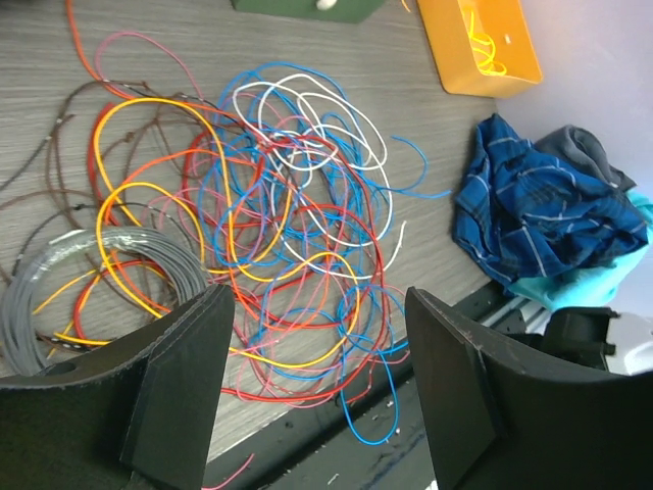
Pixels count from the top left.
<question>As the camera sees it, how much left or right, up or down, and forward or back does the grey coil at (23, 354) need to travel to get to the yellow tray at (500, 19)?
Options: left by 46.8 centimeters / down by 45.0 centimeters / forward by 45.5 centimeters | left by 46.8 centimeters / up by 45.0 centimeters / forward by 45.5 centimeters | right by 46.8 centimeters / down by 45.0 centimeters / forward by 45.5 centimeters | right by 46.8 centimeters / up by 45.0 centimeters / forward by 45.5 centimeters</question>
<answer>right by 46.8 centimeters / up by 45.0 centimeters / forward by 45.5 centimeters</answer>
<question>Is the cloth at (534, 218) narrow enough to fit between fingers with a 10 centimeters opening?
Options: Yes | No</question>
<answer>No</answer>
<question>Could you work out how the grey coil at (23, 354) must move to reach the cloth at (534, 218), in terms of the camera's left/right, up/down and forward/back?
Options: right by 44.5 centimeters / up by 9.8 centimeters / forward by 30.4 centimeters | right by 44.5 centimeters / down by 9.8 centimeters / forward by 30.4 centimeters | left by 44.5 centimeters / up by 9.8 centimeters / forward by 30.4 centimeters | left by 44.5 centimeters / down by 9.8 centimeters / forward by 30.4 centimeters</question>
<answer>right by 44.5 centimeters / up by 9.8 centimeters / forward by 30.4 centimeters</answer>
